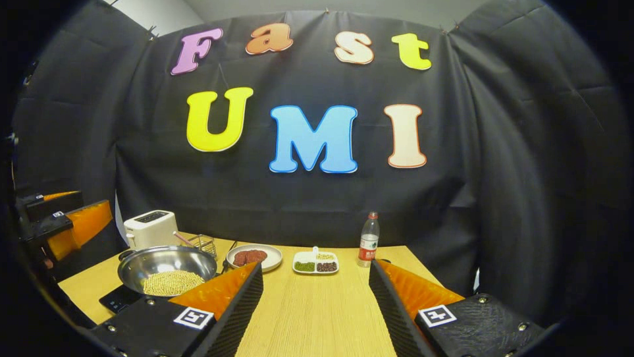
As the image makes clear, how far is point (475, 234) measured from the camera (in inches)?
27.17

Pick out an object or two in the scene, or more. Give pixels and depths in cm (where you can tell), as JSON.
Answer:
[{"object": "white toaster", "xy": [151, 229], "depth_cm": 54.2}, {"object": "small wire basket", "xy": [206, 243]}, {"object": "pot", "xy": [166, 265], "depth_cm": 45.2}, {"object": "divided dish", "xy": [316, 262], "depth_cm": 70.3}, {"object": "wooden table", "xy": [313, 330], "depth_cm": 36.9}, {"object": "bottle", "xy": [369, 240], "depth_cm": 67.4}]

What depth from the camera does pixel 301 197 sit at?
0.855 meters

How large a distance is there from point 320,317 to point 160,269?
46.8 centimetres

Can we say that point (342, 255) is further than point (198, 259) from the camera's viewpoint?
Yes

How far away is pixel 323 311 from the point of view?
0.446 metres

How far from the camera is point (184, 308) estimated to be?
6.5 cm

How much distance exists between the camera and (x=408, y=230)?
836 millimetres

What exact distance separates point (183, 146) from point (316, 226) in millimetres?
738

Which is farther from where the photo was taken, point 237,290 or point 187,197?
point 187,197

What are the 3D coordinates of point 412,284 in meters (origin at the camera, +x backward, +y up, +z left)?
(-0.103, -0.072, -0.058)

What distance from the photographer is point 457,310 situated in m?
0.060

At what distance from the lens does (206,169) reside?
2.809 ft

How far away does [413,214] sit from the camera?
2.717 feet

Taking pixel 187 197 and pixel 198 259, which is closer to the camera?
pixel 198 259

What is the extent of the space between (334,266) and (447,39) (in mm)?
1376

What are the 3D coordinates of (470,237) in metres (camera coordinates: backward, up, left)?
(-0.706, -0.289, -0.663)

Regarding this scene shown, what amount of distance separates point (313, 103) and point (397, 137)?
0.381m
